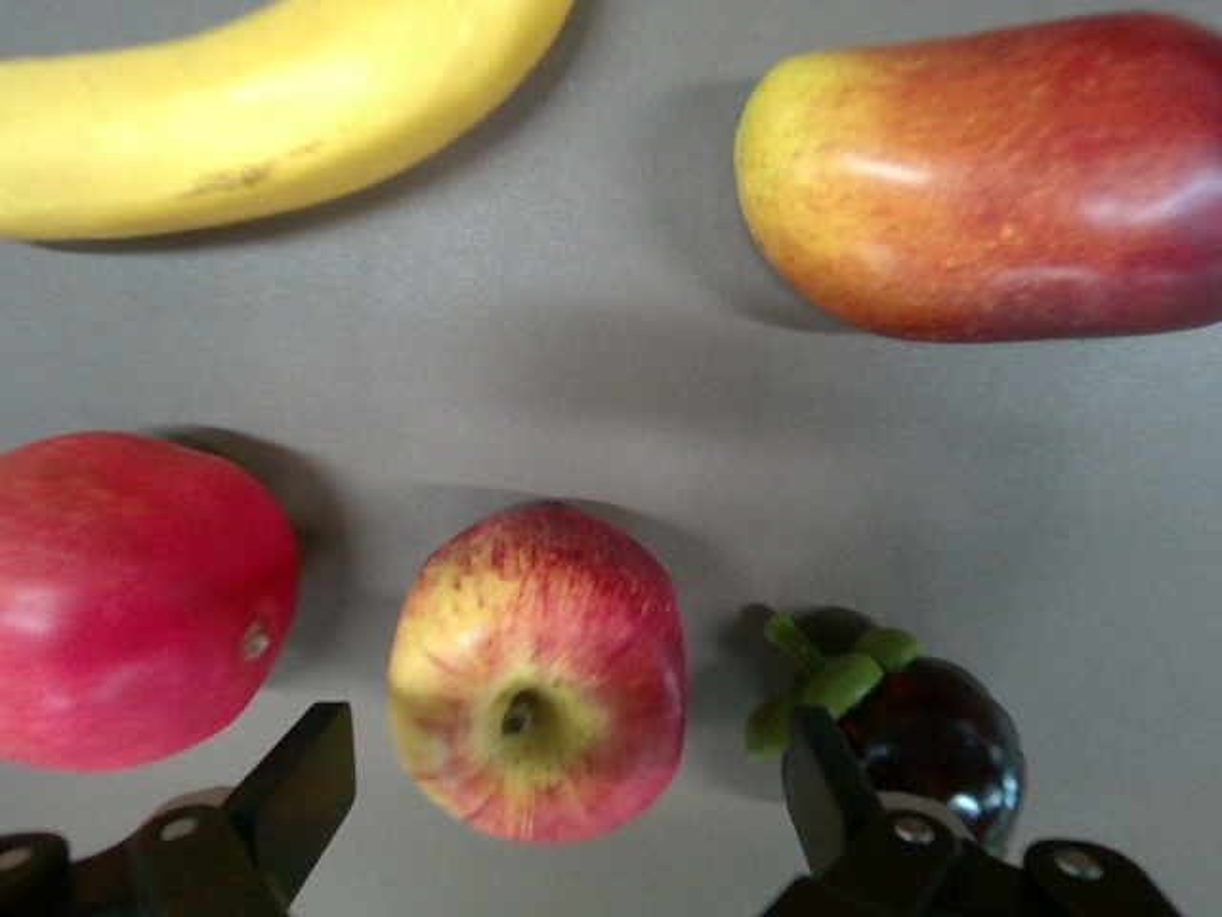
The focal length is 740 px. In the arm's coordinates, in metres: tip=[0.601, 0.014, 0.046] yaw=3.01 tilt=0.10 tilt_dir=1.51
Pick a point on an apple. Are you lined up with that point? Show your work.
Apple: pixel (539, 700)
Spot straight below the gripper: (570, 746)
Gap right in the picture ≈ -0.006 m
Gap up in the picture ≈ 0.015 m
Picture right, in the arm's axes = (cos(yaw), sin(yaw)) = (cos(3.01), sin(3.01)) = (-0.991, 0.131)
Picture up, in the arm's axes = (-sin(yaw), cos(yaw)) = (-0.131, -0.991)
Move = gap right × picture right + gap up × picture up = -0.006 × (-0.991, 0.131) + 0.015 × (-0.131, -0.991) = (0.004, -0.016) m
Goal = tip + move = (0.601, 0.014) + (0.004, -0.016) = (0.605, -0.002) m
Length of the move = √(0.004² + (-0.016)²) = 0.016 m
Lined up (within 0.02 m)? 0.016 < 0.02, so yes
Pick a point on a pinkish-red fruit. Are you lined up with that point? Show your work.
Pinkish-red fruit: pixel (134, 597)
Spot straight below the gripper: (570, 746)
Gap right in the picture ≈ -0.084 m
Gap up in the picture ≈ 0.041 m
Picture right, in the arm's axes = (cos(yaw), sin(yaw)) = (cos(3.01), sin(3.01)) = (-0.991, 0.131)
Picture up, in the arm's axes = (-sin(yaw), cos(yaw)) = (-0.131, -0.991)
Move = gap right × picture right + gap up × picture up = -0.084 × (-0.991, 0.131) + 0.041 × (-0.131, -0.991) = (0.078, -0.052) m
Goal = tip + move = (0.601, 0.014) + (0.078, -0.052) = (0.679, -0.038) m
Length of the move = √(0.078² + (-0.052)²) = 0.094 m
Lined up (within 0.02 m)? 0.094 ≥ 0.02, so no
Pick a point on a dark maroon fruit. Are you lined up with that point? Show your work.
Dark maroon fruit: pixel (917, 736)
Spot straight below the gripper: (570, 746)
Gap right in the picture ≈ 0.081 m
Gap up in the picture ≈ -0.005 m
Picture right, in the arm's axes = (cos(yaw), sin(yaw)) = (cos(3.01), sin(3.01)) = (-0.991, 0.131)
Picture up, in the arm's axes = (-sin(yaw), cos(yaw)) = (-0.131, -0.991)
Move = gap right × picture right + gap up × picture up = 0.081 × (-0.991, 0.131) + (-0.005) × (-0.131, -0.991) = (-0.080, 0.016) m
Goal = tip + move = (0.601, 0.014) + (-0.080, 0.016) = (0.521, 0.030) m
Length of the move = √((-0.080)² + 0.016²) = 0.082 m
Lined up (within 0.02 m)? 0.082 ≥ 0.02, so no
